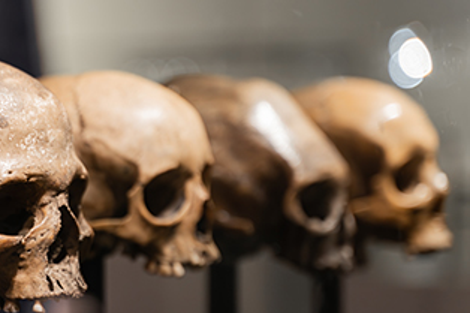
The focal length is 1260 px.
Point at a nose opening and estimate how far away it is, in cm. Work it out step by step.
Location: (63, 237)
Endpoints: (56, 262), (69, 210)
Span in pixels = √((69 − 56)² + (262 − 210)²) = 54 px
True span ≈ 3.3 cm
Distance from the camera = focal length × true span / span in pixels = 1260 × 3.3 / 54 = 77.0 cm
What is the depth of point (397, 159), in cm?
104.7
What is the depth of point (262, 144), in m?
0.99
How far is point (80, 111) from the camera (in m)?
0.87
